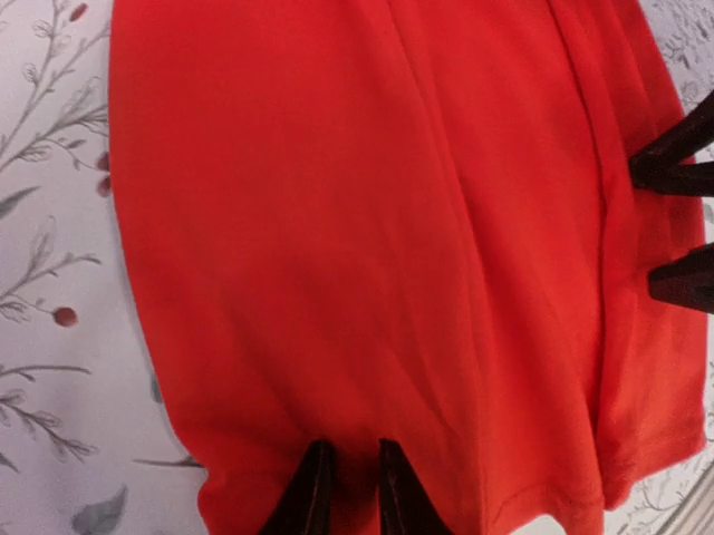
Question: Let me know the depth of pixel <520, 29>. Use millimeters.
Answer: Approx. 111 mm

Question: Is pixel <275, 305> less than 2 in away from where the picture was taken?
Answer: Nope

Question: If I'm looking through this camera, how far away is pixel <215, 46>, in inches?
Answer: Approx. 3.5 in

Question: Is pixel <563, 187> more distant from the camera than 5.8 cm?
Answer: Yep

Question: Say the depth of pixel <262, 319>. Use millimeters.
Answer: Approx. 88 mm

